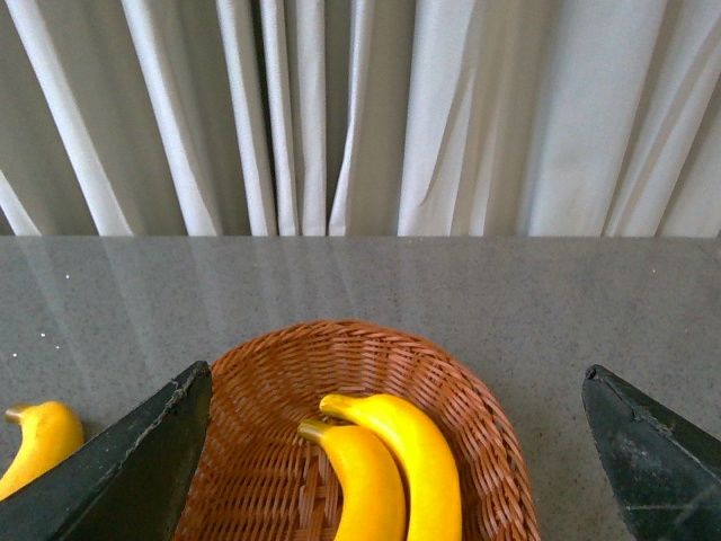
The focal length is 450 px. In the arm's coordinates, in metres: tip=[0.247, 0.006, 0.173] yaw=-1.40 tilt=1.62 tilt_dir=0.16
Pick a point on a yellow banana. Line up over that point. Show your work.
Yellow banana: at (409, 433)
Where the gripper would land: below the image
Offset right in the image ≈ 0.021 m
Offset up in the image ≈ 0.152 m
Image right, in the arm's axes = (cos(yaw), sin(yaw)) = (cos(-1.40), sin(-1.40)) = (0.170, -0.985)
Image up, in the arm's axes = (-sin(yaw), cos(yaw)) = (0.985, 0.170)
Move = offset right * image right + offset up * image up = 0.021 * (0.170, -0.985) + 0.152 * (0.985, 0.170) = (0.153, 0.005) m
Target = tip + move = (0.247, 0.006) + (0.153, 0.005) = (0.400, 0.011) m
Length of the move = sqrt(0.153^2 + 0.005^2) = 0.153 m
Lined up before the move (within 0.02 m)? 0.153 >= 0.02, so no
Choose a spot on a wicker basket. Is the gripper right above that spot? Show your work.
Wicker basket: at (264, 485)
Where the gripper would land: below the image
Offset right in the image ≈ -0.085 m
Offset up in the image ≈ 0.142 m
Image right, in the arm's axes = (cos(yaw), sin(yaw)) = (cos(-1.40), sin(-1.40)) = (0.170, -0.985)
Image up, in the arm's axes = (-sin(yaw), cos(yaw)) = (0.985, 0.170)
Move = offset right * image right + offset up * image up = -0.085 * (0.170, -0.985) + 0.142 * (0.985, 0.170) = (0.125, 0.108) m
Target = tip + move = (0.247, 0.006) + (0.125, 0.108) = (0.372, 0.114) m
Length of the move = sqrt(0.125^2 + 0.108^2) = 0.165 m
Lined up (within 0.02 m)? 0.165 >= 0.02, so no
